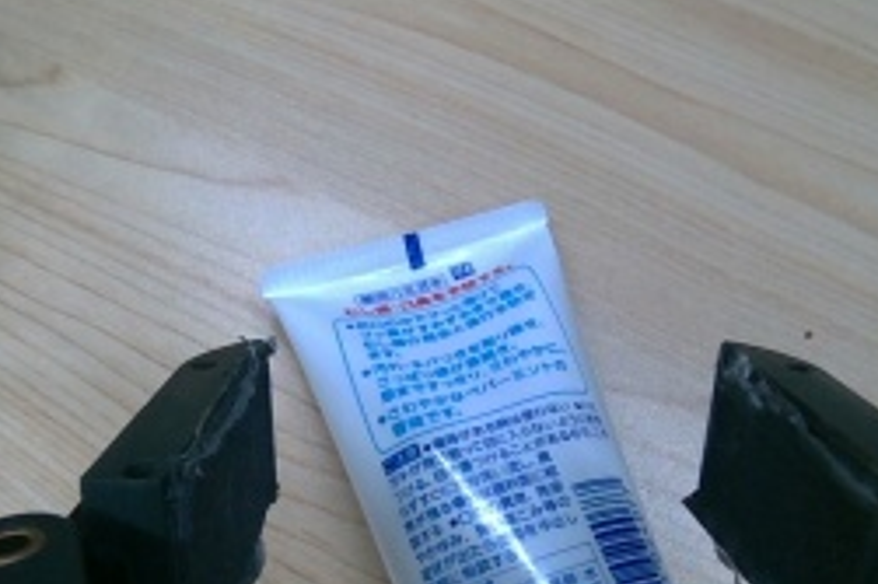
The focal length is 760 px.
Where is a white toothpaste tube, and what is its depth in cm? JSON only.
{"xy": [428, 319], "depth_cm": 14.8}
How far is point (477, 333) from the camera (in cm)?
14.3
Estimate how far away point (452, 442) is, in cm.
12.6
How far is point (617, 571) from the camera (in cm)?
11.5
